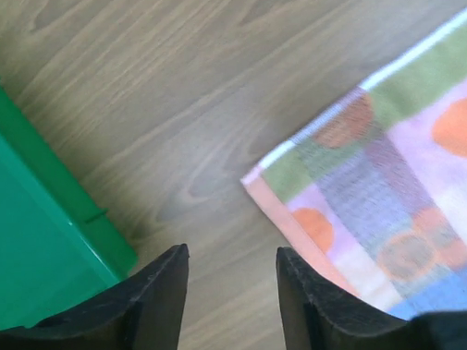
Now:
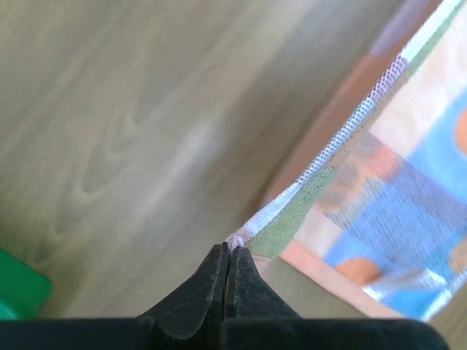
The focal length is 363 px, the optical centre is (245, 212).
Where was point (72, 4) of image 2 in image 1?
[230, 44]
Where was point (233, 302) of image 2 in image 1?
on the gripper
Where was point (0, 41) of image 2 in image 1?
[163, 58]
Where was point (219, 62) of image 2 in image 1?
[335, 123]
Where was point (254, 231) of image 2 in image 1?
moved
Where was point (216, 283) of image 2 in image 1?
on the gripper
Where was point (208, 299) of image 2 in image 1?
on the gripper
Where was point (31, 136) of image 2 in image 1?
[162, 138]
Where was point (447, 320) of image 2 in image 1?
out of view
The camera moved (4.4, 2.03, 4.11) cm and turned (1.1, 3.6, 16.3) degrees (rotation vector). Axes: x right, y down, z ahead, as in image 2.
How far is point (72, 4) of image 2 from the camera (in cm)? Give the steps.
Match in image 1: (230, 44)
Lens distortion: small
Corrected for the turn = (230, 44) rotated by (-1.1, -3.6, -16.3) degrees = (162, 65)
Shift in x = 162 − 72 = 90 px
Pixels from centre = 162 − 245 = -83 px
Depth = (focal length × move right − pixels from centre × move ahead) ÷ shift = (363 × 4.4 − (-83) × 4.11) ÷ 90 = (1597.2 − (-341.13)) ÷ 90 = 1938.33 ÷ 90 = 21.5 cm
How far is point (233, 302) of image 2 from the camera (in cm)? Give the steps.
Match in image 1: it moves with the camera, so can't triangulate
Estimated depth ≈ 8.7 cm
